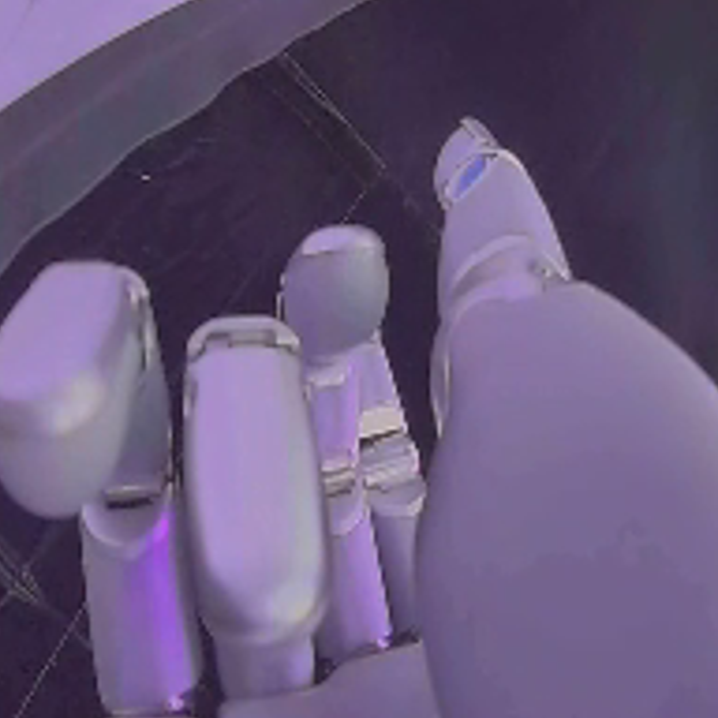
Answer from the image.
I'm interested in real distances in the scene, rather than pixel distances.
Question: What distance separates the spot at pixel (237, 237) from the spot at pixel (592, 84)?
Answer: ~29.7 inches

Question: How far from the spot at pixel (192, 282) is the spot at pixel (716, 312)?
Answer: Close to 47.1 inches.

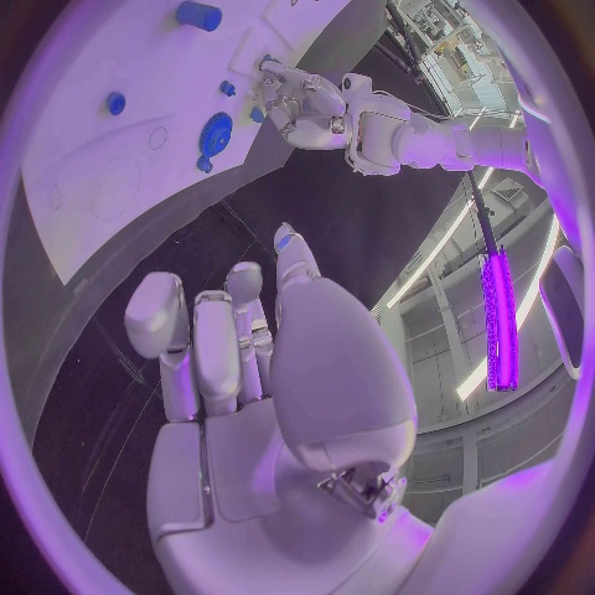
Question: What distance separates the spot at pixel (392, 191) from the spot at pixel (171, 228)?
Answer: ~49.2 inches

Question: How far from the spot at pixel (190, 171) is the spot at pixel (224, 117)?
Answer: Close to 3.4 inches.

